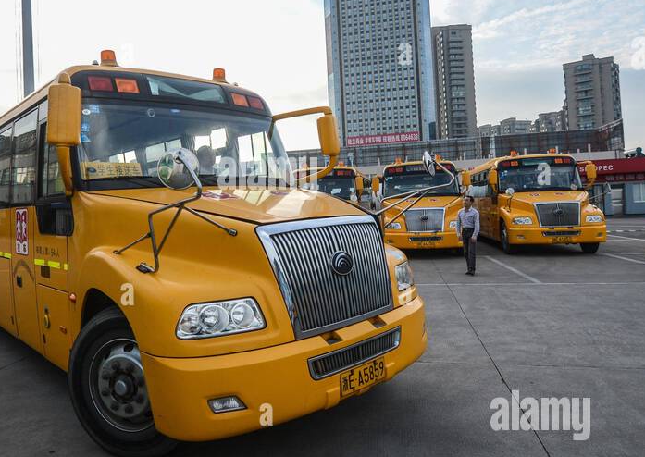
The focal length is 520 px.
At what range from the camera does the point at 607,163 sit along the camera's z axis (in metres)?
44.9

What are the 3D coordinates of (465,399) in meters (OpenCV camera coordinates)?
(1.10, 1.35, 4.29)

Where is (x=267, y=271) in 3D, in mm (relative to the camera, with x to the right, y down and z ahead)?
(-336, 250, 3014)

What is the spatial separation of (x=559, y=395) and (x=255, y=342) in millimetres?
2766

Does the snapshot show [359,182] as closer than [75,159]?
No

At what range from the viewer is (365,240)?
3.73 m

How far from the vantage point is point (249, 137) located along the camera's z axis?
4.74 metres

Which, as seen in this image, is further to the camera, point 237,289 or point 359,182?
point 359,182

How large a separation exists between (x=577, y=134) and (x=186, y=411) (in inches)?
3446

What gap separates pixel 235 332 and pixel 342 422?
4.69ft

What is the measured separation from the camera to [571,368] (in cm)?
503

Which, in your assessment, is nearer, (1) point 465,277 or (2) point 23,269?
(2) point 23,269

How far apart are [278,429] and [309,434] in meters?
0.26

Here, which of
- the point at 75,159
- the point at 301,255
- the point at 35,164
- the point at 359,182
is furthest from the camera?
the point at 359,182

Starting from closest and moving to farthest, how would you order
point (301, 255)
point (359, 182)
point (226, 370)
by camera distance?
point (226, 370)
point (301, 255)
point (359, 182)

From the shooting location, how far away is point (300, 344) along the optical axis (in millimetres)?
2962

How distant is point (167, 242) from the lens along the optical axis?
3.22 meters

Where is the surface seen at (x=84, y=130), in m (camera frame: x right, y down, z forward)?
(-1.85, -0.75, 3.80)

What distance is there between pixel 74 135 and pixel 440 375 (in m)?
3.69

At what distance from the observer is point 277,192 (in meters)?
4.25

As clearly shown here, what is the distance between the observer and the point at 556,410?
405 cm

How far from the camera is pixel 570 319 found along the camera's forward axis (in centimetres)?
698

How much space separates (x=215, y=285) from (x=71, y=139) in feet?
4.81
